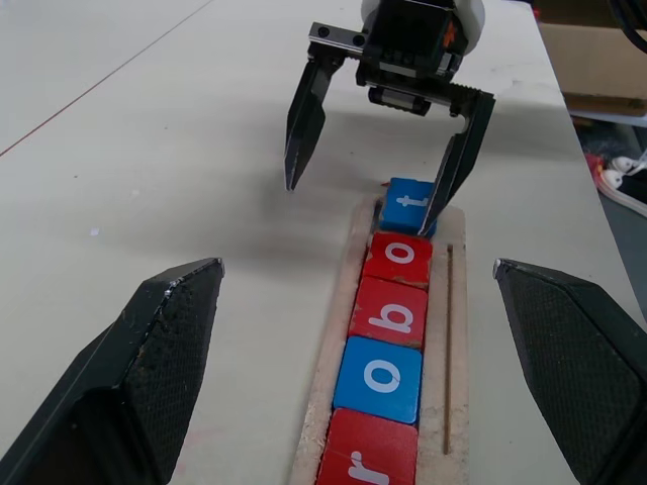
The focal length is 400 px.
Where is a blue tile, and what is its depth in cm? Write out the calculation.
Location: (378, 381)
Endpoints: (340, 370), (418, 388)
Span in the image = √((418 - 340)² + (388 - 370)²) = 80 px
Actual span ≈ 2.9 cm
Depth = focal length × actual span / span in the image = 400 × 2.9 / 80 = 14.5 cm
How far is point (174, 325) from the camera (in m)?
0.073
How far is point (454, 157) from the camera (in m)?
0.186
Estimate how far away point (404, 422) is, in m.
0.136
